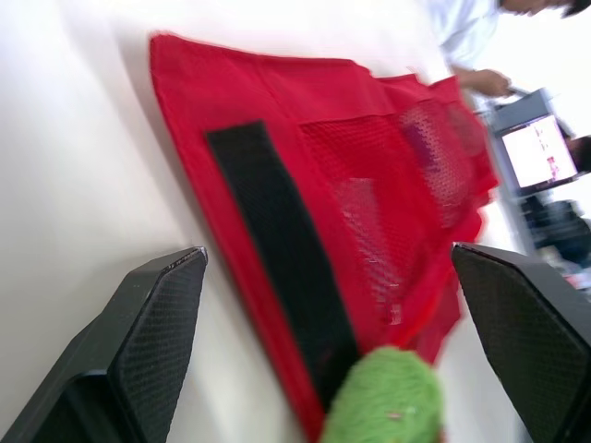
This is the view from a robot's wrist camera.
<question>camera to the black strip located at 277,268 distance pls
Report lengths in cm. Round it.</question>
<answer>Looks like 11 centimeters.</answer>
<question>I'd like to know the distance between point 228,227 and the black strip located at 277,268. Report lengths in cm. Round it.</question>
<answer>Looks like 2 centimeters.</answer>
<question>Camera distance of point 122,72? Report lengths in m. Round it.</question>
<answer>It's 0.10 meters away.</answer>
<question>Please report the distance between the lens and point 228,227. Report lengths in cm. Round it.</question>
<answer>Roughly 10 centimeters from the viewpoint.</answer>
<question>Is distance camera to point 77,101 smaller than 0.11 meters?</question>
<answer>Yes</answer>
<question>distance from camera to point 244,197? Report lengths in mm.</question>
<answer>Depth: 105 millimeters.</answer>
